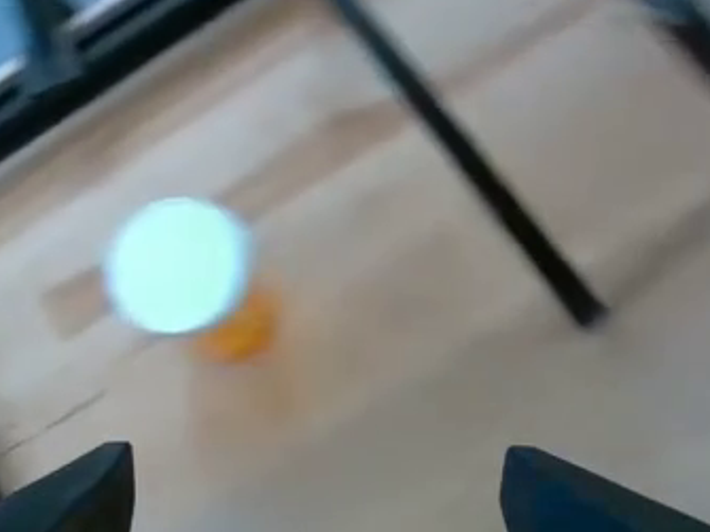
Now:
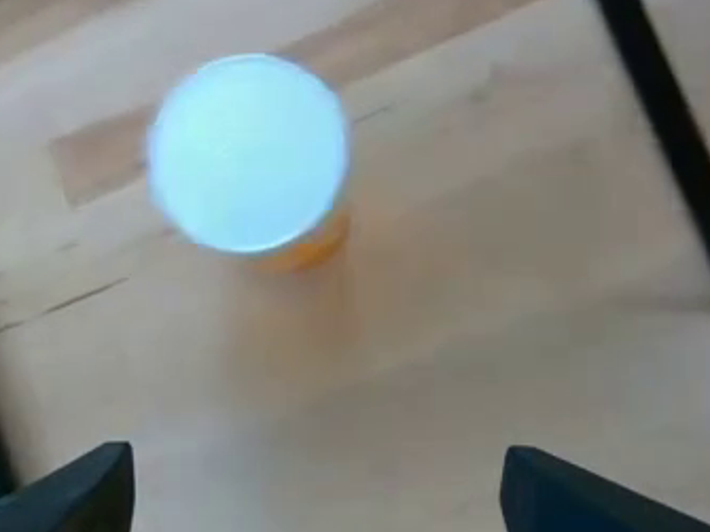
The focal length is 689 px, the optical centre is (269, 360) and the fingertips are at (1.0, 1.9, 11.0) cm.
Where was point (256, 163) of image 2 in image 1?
[186, 267]
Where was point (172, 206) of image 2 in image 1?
[129, 305]
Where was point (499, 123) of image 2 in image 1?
[376, 227]
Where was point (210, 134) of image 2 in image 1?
[151, 251]
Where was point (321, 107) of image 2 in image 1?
[226, 223]
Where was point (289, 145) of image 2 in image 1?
[208, 251]
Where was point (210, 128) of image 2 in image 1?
[151, 247]
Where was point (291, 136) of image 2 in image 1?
[205, 243]
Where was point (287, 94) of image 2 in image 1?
[202, 218]
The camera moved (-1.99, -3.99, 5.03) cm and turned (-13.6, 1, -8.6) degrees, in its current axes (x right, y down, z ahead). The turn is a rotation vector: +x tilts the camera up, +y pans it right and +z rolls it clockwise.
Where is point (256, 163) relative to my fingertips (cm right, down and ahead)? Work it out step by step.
Match in image 1: (186, 267)
Lens distortion: small
Without the rotation = (186, 267) rotated by (13.6, -1, 8.6) degrees = (197, 78)
Parallax in y = 78 − 163 = -85 px
Pixels from centre = 78 − 360 = -282 px
Depth = (focal length × move down − pixels from centre × move ahead) ÷ parallax = (689 × (-3.99) − (-282) × 5.03) ÷ (-85) = (-2749.11 − (-1418.46)) ÷ (-85) = -1330.65 ÷ (-85) = 15.7 cm
Right of the camera = (x − centre x) × depth ÷ focal length = (256 − 269) × 15.7 ÷ 689 = -0.3 cm
Down from the camera = (y − centre y) × depth ÷ focal length = (163 − 360) × 15.7 ÷ 689 = -4.5 cm
Offset = (right, down, depth) − fingertips = (-0.3, -4.5, 15.7) − (1.0, 1.9, 11.0) = (-1.3, -6.4, 4.7) cm
Would the fingertips close on that exact spot? no
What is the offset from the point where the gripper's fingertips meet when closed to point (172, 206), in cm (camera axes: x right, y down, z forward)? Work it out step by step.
Match in image 1: (129, 305)
Lens distortion: small
Without the rotation = (129, 305) rotated by (13.6, -1, 8.6) degrees = (132, 111)
Parallax in y = 111 − 206 = -95 px
Pixels from centre = 111 − 360 = -249 px
Depth = (focal length × move down − pixels from centre × move ahead) ÷ parallax = (689 × (-3.99) − (-249) × 5.03) ÷ (-95) = (-2749.11 − (-1252.47)) ÷ (-95) = -1496.64 ÷ (-95) = 15.8 cm
Right of the camera = (x − centre x) × depth ÷ focal length = (172 − 269) × 15.8 ÷ 689 = -2.2 cm
Down from the camera = (y − centre y) × depth ÷ focal length = (206 − 360) × 15.8 ÷ 689 = -3.5 cm
Offset = (right, down, depth) − fingertips = (-2.2, -3.5, 15.8) − (1.0, 1.9, 11.0) = (-3.2, -5.4, 4.8) cm
Would the fingertips close on that exact spot? no
